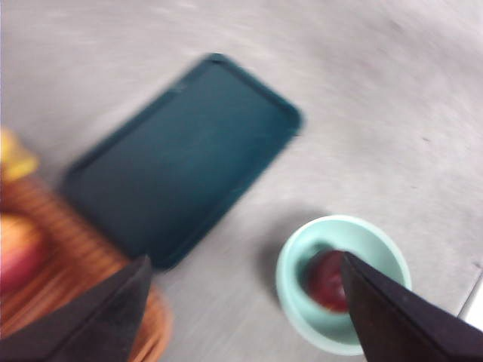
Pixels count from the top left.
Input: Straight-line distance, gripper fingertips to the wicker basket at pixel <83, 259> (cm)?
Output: 24 cm
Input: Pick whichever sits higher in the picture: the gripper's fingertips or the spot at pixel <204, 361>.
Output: the gripper's fingertips
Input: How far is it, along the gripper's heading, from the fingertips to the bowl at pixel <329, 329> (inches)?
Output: 6 in
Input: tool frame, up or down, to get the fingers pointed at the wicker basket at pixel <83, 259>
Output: down
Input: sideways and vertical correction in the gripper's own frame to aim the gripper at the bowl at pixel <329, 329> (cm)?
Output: right: 8 cm / down: 18 cm
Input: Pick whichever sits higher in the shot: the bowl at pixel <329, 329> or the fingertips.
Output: the fingertips
